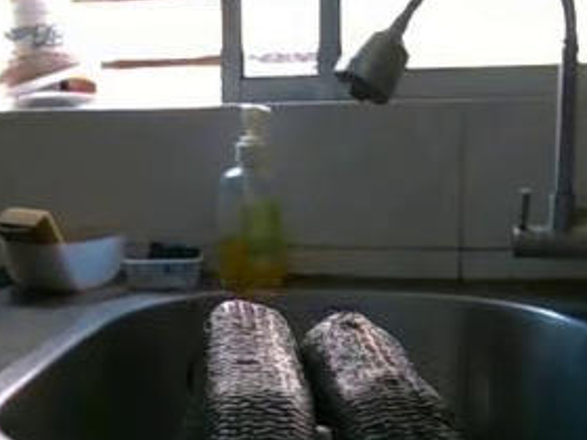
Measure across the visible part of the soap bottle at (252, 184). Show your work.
Physical span ≈ 18.7 cm
Edge pixels: (252, 105), (252, 288)
Span in the image = 288 - 105 = 183 px
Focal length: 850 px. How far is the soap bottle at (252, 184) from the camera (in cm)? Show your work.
Distance = focal length * physical span / span in the image = 850 * 18.7 / 183 = 86.9 cm
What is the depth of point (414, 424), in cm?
7.2
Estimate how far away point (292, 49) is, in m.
0.99
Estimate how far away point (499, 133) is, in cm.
87.1
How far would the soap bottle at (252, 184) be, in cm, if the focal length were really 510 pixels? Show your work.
Distance = focal length * physical span / span in the image = 510 * 18.7 / 183 = 52.1 cm
